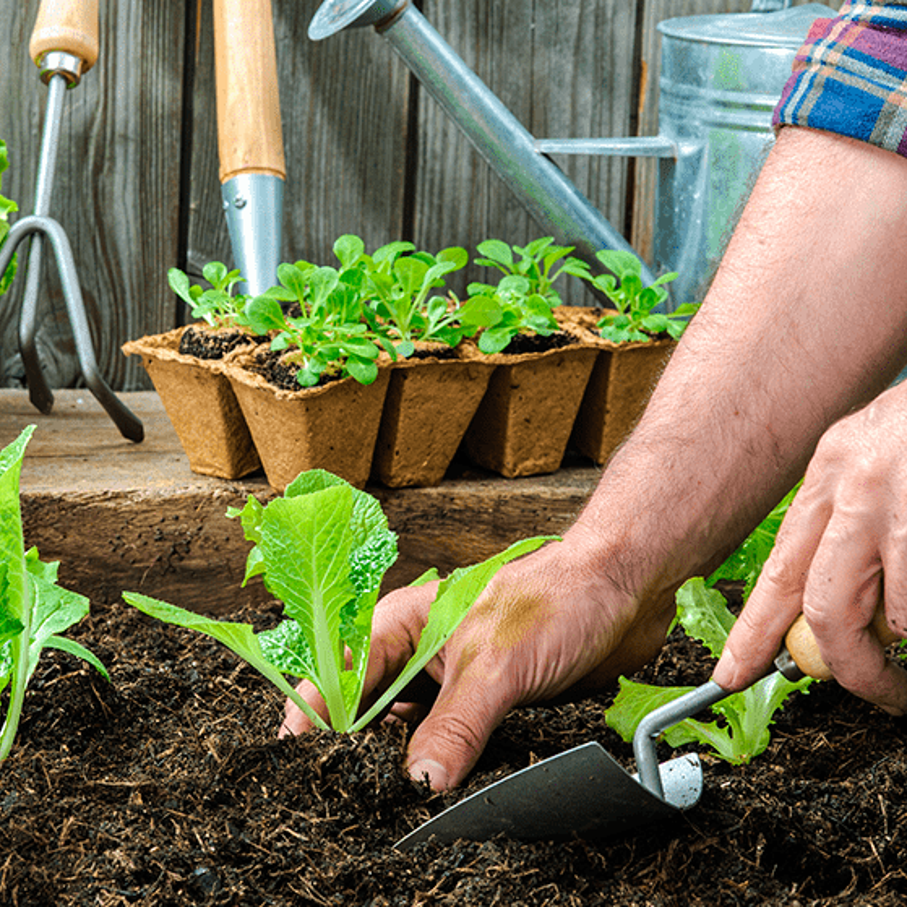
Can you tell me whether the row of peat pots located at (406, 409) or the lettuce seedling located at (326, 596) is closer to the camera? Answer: the lettuce seedling
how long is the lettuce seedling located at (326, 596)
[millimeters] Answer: 144 mm
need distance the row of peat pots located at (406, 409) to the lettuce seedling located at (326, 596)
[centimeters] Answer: 19.4 cm
